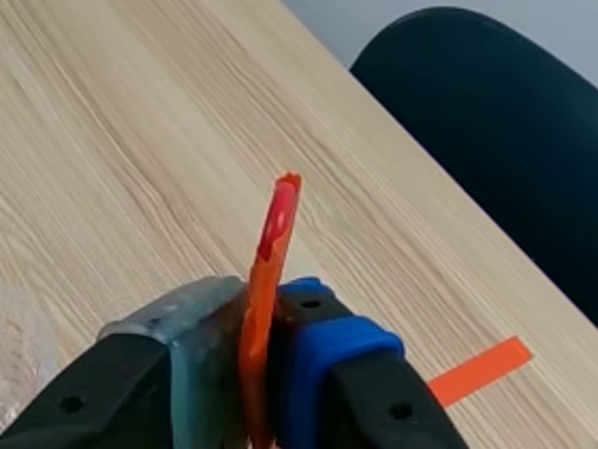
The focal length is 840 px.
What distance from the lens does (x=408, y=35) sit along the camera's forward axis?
0.692m

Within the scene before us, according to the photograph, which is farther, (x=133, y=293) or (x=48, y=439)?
(x=133, y=293)

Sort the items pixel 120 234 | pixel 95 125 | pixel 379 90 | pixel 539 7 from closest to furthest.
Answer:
1. pixel 120 234
2. pixel 95 125
3. pixel 379 90
4. pixel 539 7

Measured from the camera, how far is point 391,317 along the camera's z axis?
21.13 inches

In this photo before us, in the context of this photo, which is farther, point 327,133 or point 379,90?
point 379,90

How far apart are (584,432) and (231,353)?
445 mm

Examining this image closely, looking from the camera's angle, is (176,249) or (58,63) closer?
(176,249)

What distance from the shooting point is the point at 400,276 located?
1.847 feet

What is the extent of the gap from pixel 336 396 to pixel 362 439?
0.037 ft

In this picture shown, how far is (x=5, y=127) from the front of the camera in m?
0.576

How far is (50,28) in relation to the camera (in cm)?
66.1

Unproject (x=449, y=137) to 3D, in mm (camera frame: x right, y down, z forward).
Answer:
(122, -69, 677)

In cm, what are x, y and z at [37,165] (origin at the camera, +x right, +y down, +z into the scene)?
(-17.0, -3.8, 55.9)

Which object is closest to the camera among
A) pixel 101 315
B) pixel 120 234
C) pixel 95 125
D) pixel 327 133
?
pixel 101 315

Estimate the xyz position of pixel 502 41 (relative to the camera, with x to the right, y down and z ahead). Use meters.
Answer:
(0.162, -0.144, 0.670)

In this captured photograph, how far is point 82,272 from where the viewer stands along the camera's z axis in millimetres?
507

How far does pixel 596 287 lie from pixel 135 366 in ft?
1.849

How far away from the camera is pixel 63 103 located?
606 mm

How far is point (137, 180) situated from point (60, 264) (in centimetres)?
8.9

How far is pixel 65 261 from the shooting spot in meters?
0.510

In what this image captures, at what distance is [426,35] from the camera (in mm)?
686

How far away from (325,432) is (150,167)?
1.622 ft

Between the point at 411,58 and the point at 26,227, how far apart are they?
33.8 cm
